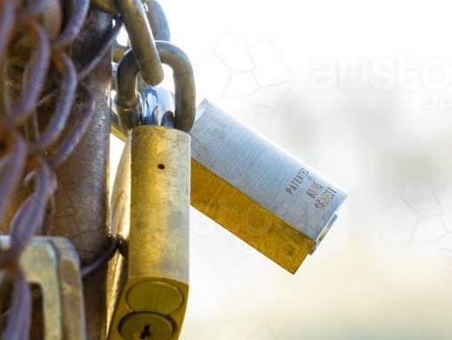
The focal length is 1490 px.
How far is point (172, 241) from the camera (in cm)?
32.2
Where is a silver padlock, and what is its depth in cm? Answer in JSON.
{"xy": [259, 188], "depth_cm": 36.7}
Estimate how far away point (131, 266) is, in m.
0.320
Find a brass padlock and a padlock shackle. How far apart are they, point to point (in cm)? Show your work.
Brass padlock: pixel (149, 243), depth ~ 32.1 cm
Padlock shackle: pixel (180, 88), depth ~ 34.1 cm
Difference in the image plane ~ 3.5 cm
Depth difference = 34.1 - 32.1 = 2.0 cm
Distance = sqrt(difference in the image plane**2 + depth difference**2) = sqrt(3.5**2 + 2.0**2) = 4.0 cm
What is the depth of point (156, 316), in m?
0.327
